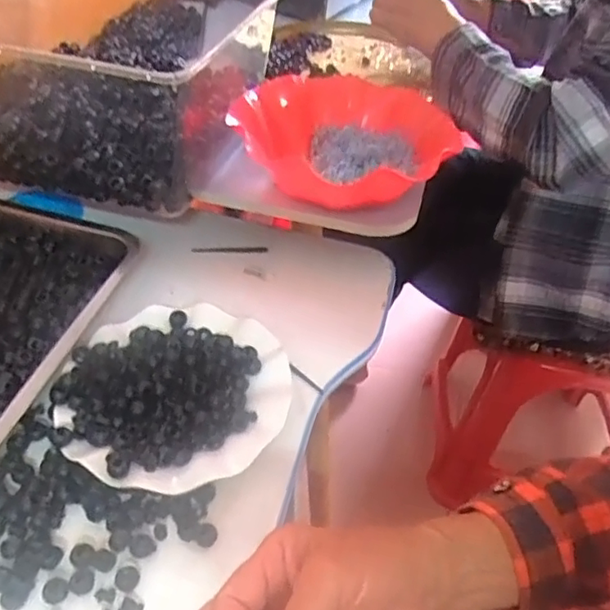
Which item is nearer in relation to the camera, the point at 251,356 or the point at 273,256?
the point at 251,356

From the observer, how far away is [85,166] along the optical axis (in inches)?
21.87

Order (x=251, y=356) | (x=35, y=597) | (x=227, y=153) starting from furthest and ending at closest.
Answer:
1. (x=227, y=153)
2. (x=251, y=356)
3. (x=35, y=597)

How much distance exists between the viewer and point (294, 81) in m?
0.677

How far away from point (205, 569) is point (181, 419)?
0.378ft

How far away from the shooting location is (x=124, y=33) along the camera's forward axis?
83.7 cm

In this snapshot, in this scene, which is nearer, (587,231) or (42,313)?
(42,313)

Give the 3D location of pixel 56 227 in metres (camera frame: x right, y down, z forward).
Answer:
(-0.247, -0.077, 0.612)

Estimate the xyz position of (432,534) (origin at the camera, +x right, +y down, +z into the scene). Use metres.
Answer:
(0.071, 0.128, 0.330)

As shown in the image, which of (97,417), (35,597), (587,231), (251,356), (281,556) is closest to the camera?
(281,556)

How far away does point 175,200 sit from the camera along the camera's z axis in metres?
0.562

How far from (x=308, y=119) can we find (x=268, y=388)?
330mm

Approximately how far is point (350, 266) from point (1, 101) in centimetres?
38.2

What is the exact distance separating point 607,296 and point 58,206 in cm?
66.5

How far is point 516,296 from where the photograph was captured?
2.564 feet

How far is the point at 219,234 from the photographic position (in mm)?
668

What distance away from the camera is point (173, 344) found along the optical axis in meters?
0.511

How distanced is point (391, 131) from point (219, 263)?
0.792 ft

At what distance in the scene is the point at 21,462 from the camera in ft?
1.507

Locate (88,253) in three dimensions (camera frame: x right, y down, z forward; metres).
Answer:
(-0.212, -0.050, 0.600)

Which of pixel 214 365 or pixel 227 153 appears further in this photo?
pixel 227 153

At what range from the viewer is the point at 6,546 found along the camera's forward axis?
414 millimetres

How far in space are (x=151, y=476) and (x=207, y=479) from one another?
4.1 cm
